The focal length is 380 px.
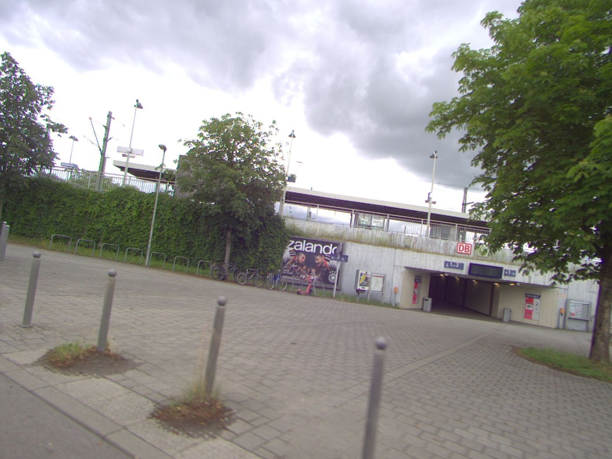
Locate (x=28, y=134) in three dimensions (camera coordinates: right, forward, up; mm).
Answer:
(-14795, 20968, 4878)

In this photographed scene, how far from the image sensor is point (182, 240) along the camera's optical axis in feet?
75.1

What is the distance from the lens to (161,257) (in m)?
22.8

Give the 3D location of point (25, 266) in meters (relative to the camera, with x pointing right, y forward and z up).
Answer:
(-7.14, 9.91, -0.92)

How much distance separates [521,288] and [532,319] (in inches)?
81.3

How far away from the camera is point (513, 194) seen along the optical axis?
1038cm

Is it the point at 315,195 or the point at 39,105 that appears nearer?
the point at 39,105

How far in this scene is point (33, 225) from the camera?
74.8 ft

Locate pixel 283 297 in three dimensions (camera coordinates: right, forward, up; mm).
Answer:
(-936, 15611, -2706)

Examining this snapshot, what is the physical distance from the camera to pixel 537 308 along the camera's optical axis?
23993 mm

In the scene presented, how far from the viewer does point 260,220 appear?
23.1 m

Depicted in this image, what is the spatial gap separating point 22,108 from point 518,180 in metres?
23.3

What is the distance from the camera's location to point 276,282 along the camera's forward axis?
2284 cm

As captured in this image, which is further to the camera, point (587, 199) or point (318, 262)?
point (318, 262)

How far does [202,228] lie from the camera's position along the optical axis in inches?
900

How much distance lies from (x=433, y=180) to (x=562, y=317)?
11645 millimetres

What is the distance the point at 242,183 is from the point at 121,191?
9.09 metres

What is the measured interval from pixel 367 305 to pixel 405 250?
558cm

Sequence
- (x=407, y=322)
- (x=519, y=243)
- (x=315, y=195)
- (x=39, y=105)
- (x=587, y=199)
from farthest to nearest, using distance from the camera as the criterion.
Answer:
(x=315, y=195) > (x=39, y=105) > (x=407, y=322) > (x=519, y=243) > (x=587, y=199)

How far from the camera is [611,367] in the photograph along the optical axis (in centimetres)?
840

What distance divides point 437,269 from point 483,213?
12027 mm

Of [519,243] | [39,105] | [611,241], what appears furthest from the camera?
[39,105]

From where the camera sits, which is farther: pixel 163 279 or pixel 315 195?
pixel 315 195
